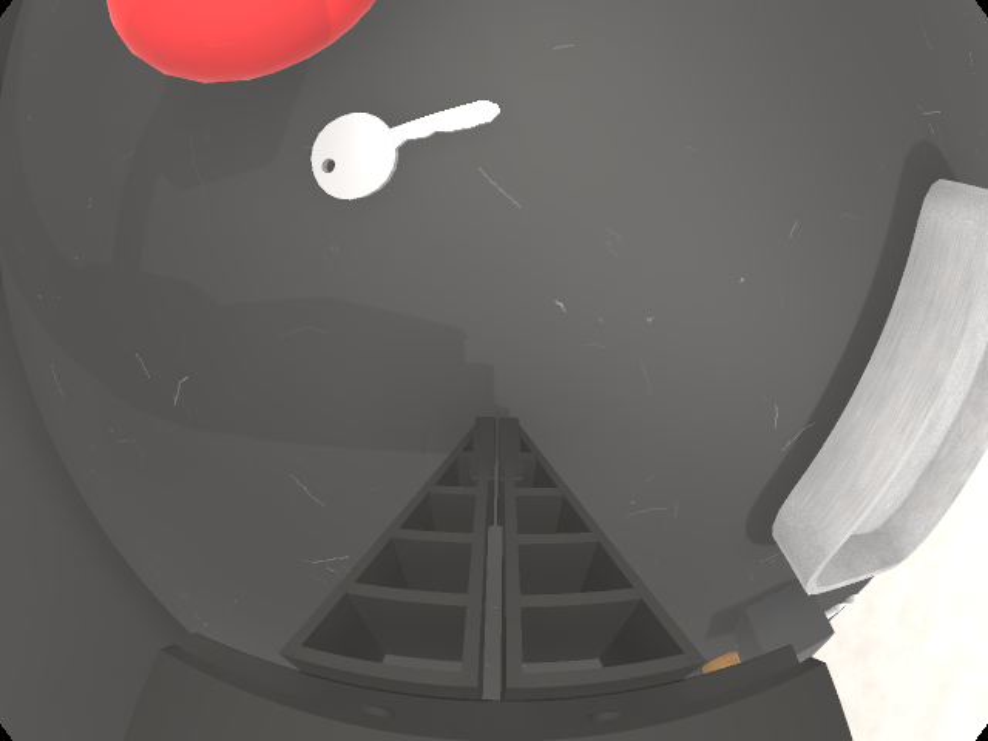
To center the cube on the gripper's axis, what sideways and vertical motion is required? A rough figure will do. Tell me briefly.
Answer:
Correction is 21 cm to the right and 17 cm down.
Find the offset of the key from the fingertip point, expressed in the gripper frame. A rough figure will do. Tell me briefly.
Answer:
You'd move 3 cm to the left, 9 cm up and 0 cm forward.
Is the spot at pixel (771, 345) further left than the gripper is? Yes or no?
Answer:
No
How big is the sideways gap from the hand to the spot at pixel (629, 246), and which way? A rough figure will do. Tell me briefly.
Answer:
4 cm to the right, approximately.
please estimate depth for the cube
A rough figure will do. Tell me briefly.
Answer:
Estimated at 17 cm.
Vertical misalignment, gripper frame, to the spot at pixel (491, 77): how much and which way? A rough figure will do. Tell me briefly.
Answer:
Shift 11 cm up to line up.
